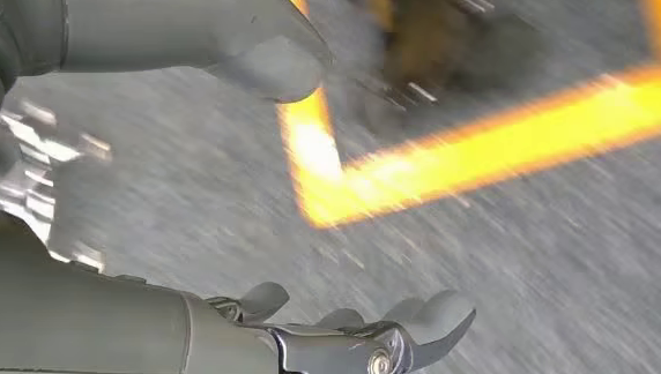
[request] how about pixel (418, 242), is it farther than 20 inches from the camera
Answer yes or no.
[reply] yes
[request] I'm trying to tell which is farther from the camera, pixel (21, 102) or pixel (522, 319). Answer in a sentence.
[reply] I'd go with pixel (21, 102).
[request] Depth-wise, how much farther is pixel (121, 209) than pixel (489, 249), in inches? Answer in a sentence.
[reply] It's 8.6 inches deeper.
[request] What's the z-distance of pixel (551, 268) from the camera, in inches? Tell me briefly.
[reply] About 22.9 inches.
